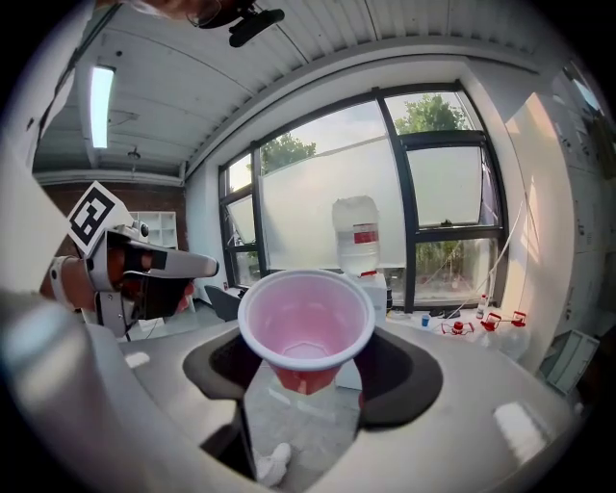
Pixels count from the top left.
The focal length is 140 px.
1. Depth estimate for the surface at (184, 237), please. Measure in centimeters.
Around 249.8 cm.
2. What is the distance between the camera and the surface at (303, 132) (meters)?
About 1.472 m from the camera.
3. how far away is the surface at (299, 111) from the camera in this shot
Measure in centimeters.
131.7 cm, roughly.
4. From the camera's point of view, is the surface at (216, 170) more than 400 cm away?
no
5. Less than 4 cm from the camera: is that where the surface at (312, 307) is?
no
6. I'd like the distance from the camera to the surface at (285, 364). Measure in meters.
Its depth is about 0.044 m.
